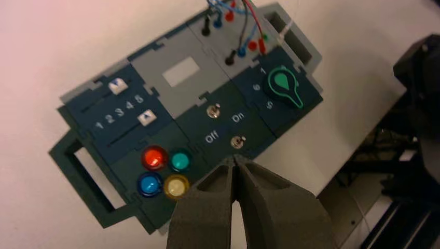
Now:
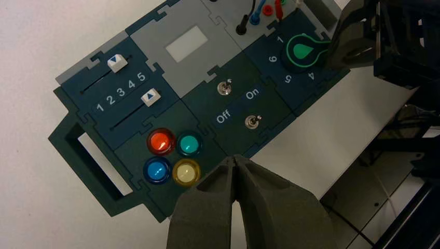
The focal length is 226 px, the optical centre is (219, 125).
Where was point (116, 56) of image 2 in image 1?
[117, 80]
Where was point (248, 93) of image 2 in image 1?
[234, 116]
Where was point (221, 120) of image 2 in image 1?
[210, 140]
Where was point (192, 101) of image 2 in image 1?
[184, 122]
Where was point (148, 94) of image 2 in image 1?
[144, 115]
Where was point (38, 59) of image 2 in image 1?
[40, 78]
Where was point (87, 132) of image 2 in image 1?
[86, 147]
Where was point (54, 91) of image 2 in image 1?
[58, 108]
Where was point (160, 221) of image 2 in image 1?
[150, 233]
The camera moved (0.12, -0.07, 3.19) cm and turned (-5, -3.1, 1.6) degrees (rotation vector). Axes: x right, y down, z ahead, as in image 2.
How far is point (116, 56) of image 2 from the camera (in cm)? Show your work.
Same point in image 1: (117, 80)
Lens distortion: small
Corrected for the turn = (117, 80) rotated by (5, 3.1, -1.6) degrees = (128, 63)
Shift in x = 128 − 116 = 12 px
Pixels from centre = 128 − 219 = -91 px
Depth = (focal length × move right − pixels from centre × move ahead) / shift = (226 × 0.12 − (-91) × 3.19) / 12 = (27.12 − (-290.29)) / 12 = 317.41 / 12 = 26.5 cm
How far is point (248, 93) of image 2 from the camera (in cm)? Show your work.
Same point in image 1: (234, 116)
Lens distortion: small
Corrected for the turn = (234, 116) rotated by (5, 3.1, -1.6) degrees = (246, 95)
Shift in x = 246 − 248 = -2 px, too small to triangulate
Depth by eye ≈ 28.1 cm
